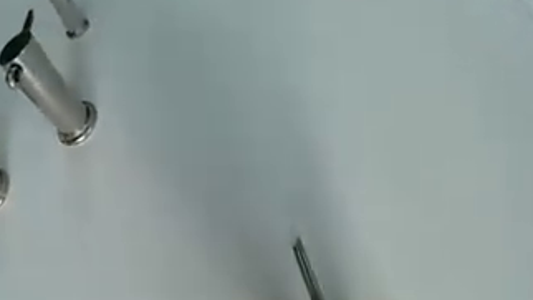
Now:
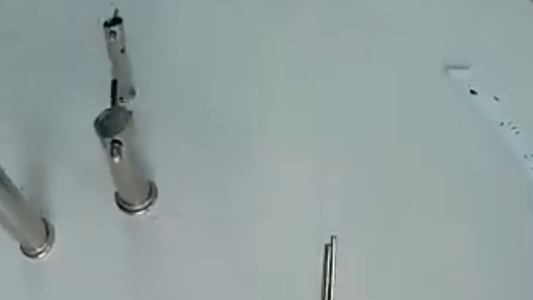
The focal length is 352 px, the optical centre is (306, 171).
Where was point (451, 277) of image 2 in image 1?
[468, 180]
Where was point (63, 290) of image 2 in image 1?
[16, 236]
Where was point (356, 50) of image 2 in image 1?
out of view
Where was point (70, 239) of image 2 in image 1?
[24, 184]
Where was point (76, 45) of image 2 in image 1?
[44, 3]
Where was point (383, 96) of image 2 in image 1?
out of view
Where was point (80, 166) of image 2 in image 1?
[36, 110]
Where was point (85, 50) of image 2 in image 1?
[50, 4]
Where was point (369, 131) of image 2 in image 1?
[350, 9]
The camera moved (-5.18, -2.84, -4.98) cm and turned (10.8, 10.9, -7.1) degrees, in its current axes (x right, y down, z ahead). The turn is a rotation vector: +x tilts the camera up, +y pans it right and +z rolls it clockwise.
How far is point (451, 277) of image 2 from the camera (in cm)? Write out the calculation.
Match in image 1: (468, 180)
Lens distortion: too large to triangulate
Depth by eye ≈ 21.0 cm
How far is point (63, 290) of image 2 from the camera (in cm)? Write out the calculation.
Match in image 1: (16, 236)
Lens distortion: too large to triangulate
Depth by eye ≈ 14.9 cm
